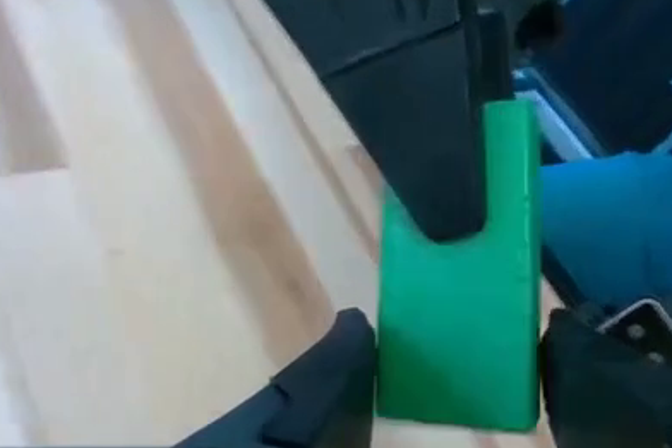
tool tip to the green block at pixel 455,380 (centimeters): 1.3
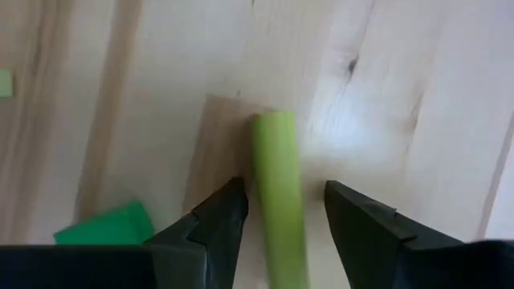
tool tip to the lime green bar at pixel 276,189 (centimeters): 1.9
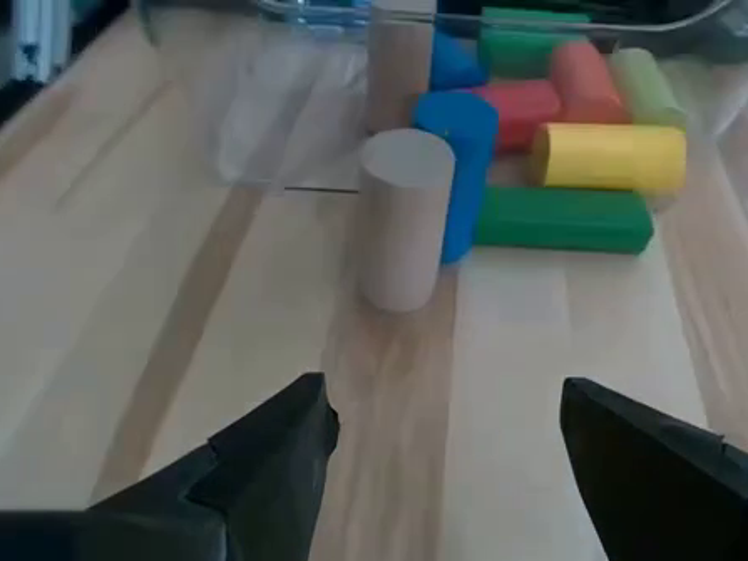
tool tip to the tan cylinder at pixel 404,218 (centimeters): 7.7
